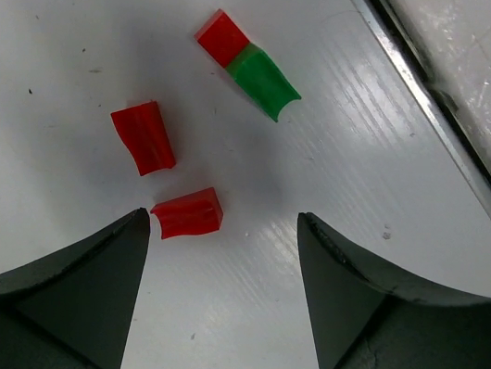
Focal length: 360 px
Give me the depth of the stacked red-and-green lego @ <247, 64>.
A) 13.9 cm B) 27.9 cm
A

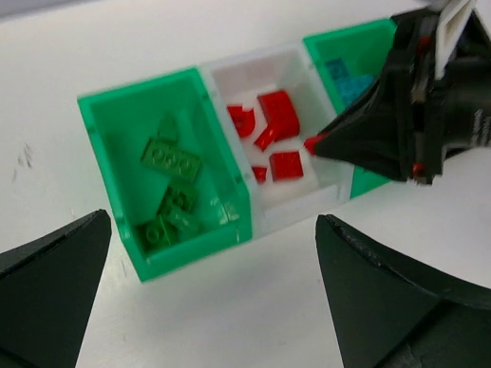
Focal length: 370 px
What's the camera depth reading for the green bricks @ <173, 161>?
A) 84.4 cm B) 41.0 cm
B

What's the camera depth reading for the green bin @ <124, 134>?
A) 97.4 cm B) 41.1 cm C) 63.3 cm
B

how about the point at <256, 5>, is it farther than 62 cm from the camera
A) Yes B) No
B

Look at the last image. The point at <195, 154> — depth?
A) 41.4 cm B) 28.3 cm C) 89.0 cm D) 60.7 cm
A

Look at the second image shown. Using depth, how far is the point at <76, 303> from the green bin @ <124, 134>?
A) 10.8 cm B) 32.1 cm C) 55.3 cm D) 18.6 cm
B

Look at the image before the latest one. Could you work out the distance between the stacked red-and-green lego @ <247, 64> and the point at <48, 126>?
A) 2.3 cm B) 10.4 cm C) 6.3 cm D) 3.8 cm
B

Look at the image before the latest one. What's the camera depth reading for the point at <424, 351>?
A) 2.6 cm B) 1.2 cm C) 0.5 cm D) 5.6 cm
D

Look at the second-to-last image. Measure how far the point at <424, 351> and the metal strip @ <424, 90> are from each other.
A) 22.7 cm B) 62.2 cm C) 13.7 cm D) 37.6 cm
C

